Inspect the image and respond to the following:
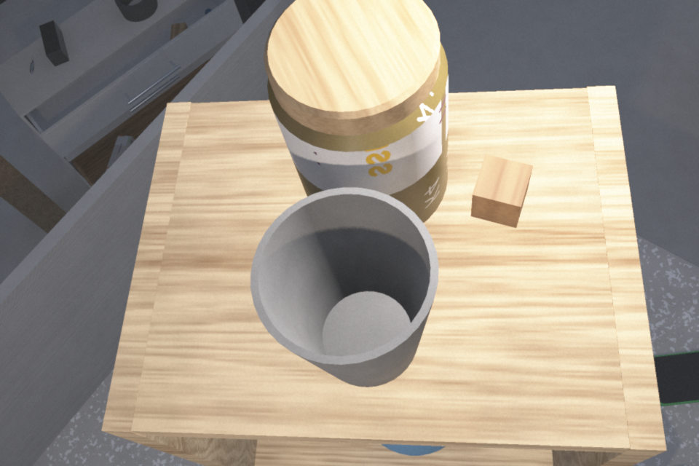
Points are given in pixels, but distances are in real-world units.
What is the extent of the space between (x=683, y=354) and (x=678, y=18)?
169.5 centimetres

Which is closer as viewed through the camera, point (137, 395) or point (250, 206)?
point (137, 395)

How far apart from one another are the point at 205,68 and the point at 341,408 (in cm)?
70.3

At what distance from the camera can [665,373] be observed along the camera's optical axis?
37.61 inches

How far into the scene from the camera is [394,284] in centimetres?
31.4

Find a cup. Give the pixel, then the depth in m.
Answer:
(347, 283), 0.322 m

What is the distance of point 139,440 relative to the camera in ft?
1.144

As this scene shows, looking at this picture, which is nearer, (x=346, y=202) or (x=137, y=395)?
(x=346, y=202)

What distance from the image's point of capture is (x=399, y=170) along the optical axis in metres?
0.283

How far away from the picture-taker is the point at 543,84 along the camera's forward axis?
2.214m

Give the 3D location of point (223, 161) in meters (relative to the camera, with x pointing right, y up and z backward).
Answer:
(-0.072, 0.041, -0.381)

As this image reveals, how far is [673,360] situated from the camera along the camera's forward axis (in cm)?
96.1

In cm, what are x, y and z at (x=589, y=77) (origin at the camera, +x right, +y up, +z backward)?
(79.0, 51.2, -220.1)

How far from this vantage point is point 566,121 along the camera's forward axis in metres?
0.362

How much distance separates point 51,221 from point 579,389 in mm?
1995

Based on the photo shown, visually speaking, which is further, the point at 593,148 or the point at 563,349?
the point at 593,148

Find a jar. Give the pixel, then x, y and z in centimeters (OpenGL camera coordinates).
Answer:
(362, 97), at (0.5, 5.1, -25.0)

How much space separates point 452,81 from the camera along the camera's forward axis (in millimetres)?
2266

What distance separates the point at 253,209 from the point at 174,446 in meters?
0.140
